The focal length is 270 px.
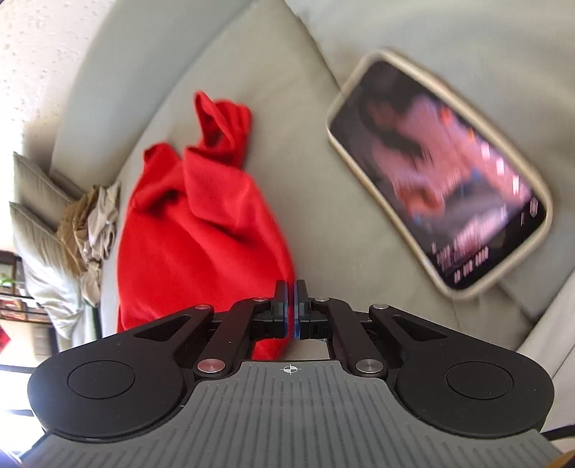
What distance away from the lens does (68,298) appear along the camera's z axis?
0.754m

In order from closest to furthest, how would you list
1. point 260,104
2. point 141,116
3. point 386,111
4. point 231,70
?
point 386,111 < point 260,104 < point 231,70 < point 141,116

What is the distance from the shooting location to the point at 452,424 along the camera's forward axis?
3.6 centimetres

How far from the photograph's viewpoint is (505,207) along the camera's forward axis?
10.0cm

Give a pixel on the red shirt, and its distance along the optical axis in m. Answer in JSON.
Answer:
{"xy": [201, 230], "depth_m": 0.204}

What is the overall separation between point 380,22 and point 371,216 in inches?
5.79

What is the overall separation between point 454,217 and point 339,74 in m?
0.165

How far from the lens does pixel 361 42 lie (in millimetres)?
173

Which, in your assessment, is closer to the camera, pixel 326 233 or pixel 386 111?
pixel 386 111

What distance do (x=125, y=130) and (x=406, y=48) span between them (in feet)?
2.148

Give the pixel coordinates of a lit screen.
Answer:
(438,173)

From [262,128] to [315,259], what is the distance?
0.149m

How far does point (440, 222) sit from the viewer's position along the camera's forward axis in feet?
0.421

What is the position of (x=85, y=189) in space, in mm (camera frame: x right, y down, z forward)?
(-708, -133, 695)

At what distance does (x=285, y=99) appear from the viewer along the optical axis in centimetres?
24.7

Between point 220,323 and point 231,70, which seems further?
point 231,70

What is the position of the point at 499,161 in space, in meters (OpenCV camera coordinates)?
(0.101, -0.033, 0.101)

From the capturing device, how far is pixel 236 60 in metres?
0.327

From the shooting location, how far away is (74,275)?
65.5 centimetres
